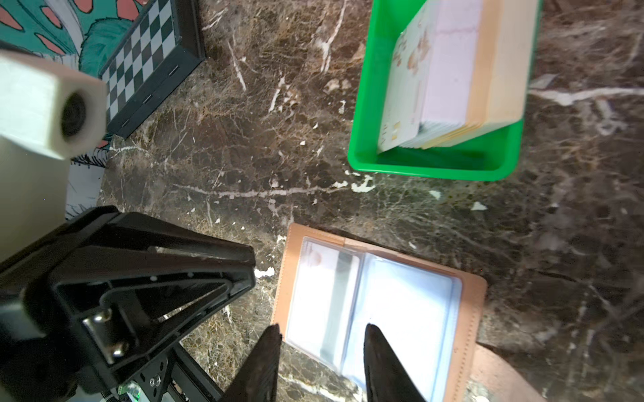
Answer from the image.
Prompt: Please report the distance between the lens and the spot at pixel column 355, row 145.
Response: 0.161 meters.

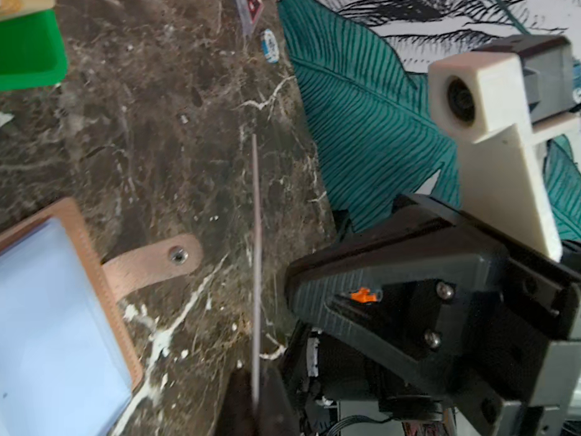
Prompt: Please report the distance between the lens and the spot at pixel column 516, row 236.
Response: 0.200 meters.

